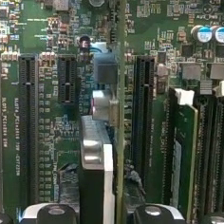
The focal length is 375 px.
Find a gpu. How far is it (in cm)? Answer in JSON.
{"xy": [98, 189], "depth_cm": 13.3}
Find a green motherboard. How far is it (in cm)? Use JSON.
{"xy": [42, 23], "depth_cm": 19.9}
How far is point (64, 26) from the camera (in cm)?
19.8
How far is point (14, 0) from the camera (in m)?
0.197
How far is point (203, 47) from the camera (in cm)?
20.1
